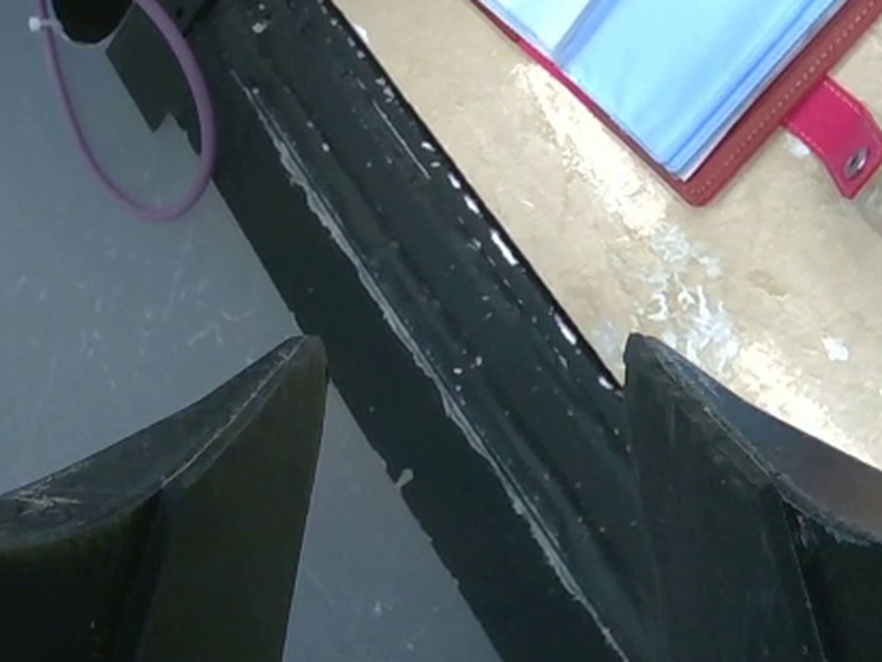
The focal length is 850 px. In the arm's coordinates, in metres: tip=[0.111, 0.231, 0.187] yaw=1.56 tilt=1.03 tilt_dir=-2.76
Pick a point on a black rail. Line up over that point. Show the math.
Black rail: at (375, 264)
Going straight down, the gripper lands at: (742, 317)
Offset right in the picture ≈ -0.161 m
Offset up in the picture ≈ 0.020 m
Picture right, in the arm's axes = (cos(yaw), sin(yaw)) = (cos(1.56), sin(1.56)) = (0.011, 1.000)
Picture up, in the arm's axes = (-sin(yaw), cos(yaw)) = (-1.000, 0.011)
Move = offset right × picture right + offset up × picture up = -0.161 × (0.011, 1.000) + 0.020 × (-1.000, 0.011) = (-0.022, -0.161) m
New position = tip + move = (0.111, 0.231) + (-0.022, -0.161) = (0.089, 0.070) m
Distance to move = √((-0.022)² + (-0.161)²) = 0.162 m
Lined up to begin with (within 0.02 m)? 0.162 ≥ 0.02, so no
